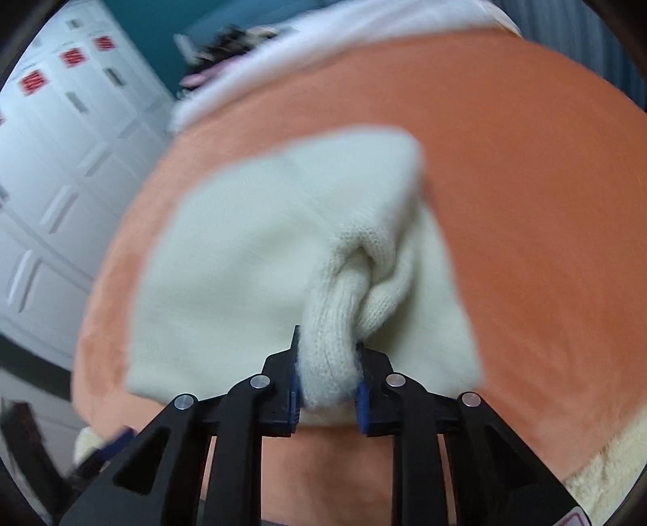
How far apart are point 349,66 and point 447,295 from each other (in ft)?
2.54

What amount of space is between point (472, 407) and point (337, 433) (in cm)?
11.6

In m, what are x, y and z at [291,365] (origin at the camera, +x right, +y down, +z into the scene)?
(-0.013, 0.036, 0.092)

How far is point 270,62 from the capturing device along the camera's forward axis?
64.7 cm

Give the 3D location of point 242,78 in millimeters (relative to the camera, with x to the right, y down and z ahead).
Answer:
(-299, -707, 673)

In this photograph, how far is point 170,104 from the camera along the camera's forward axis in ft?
4.72

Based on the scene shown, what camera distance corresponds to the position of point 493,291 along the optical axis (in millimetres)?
151

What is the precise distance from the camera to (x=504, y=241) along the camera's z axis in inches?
6.47

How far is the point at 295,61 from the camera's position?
0.65 m

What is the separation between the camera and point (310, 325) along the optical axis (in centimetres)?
10.5

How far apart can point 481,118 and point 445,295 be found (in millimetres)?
288

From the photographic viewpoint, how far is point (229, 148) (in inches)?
19.18

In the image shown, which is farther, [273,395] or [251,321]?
[251,321]

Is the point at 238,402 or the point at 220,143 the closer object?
the point at 238,402

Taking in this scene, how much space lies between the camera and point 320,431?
15.2 cm

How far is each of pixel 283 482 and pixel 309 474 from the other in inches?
0.91

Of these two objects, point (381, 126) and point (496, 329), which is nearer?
point (496, 329)
